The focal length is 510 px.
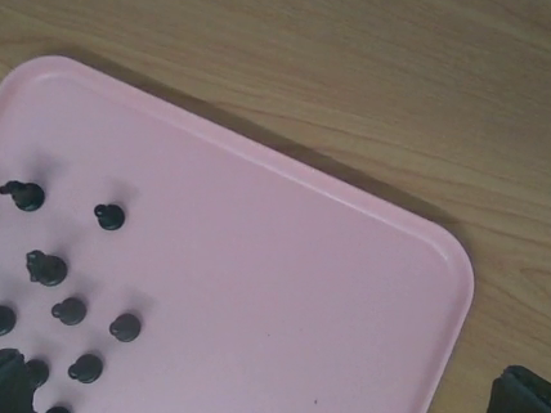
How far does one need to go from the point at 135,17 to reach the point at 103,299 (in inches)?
7.27

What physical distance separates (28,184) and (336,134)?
0.618 feet

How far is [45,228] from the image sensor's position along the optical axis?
298mm

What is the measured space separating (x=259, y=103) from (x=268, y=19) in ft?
0.193

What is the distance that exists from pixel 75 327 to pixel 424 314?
19.8 cm

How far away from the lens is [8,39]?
0.330 m

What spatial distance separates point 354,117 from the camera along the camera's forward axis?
31.4cm

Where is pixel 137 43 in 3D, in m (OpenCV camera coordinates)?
(-0.091, -0.107, 0.327)

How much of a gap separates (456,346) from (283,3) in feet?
0.779

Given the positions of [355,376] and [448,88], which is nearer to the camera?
[355,376]

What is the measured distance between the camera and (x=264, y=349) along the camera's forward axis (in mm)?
281

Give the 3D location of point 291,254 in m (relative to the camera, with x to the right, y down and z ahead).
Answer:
(0.009, 0.028, 0.293)

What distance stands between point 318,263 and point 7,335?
18.4cm

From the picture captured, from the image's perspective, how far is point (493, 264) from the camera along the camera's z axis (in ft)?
0.959

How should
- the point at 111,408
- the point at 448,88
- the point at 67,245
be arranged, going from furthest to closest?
the point at 448,88 > the point at 67,245 > the point at 111,408

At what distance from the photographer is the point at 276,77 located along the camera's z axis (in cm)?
32.1

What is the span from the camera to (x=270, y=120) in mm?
314

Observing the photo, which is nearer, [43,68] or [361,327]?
[361,327]

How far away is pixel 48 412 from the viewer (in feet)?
0.888

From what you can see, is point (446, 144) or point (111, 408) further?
point (446, 144)

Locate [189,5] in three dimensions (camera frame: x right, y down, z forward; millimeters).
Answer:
(-57, -133, 332)

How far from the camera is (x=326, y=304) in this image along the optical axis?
0.287 metres

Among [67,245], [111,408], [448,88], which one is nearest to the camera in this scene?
[111,408]
